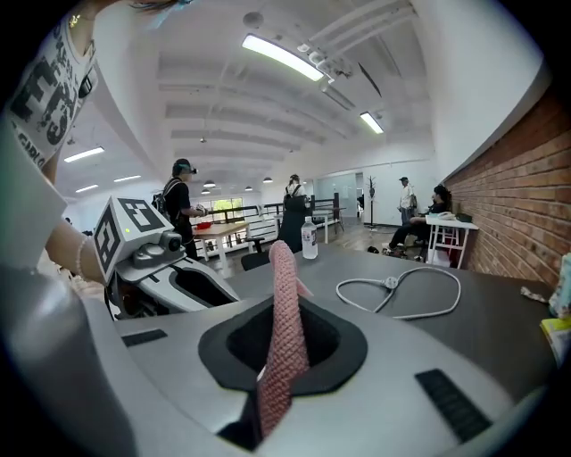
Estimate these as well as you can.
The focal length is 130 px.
Let me know the depth of the pink cloth seen at <283, 311>. Measure in m. Digits only.
=> 0.08
Estimate how far the plug seen at <390, 283> lies from point <358, 112> in the physical scene. Measure in m. Digits only.
=> 3.73
From this vantage point, how far off is the plug seen at <390, 283>, in m? Digits only.
=> 0.32
Point <236, 227> — depth, in m? Digits only.
=> 1.79
